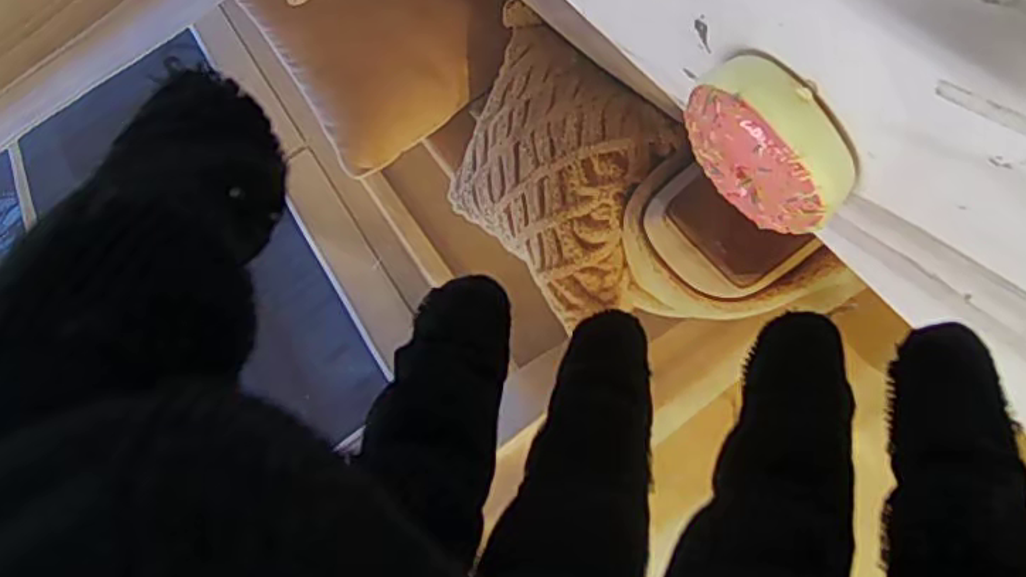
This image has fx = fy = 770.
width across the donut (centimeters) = 7.4
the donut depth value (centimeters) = 30.6
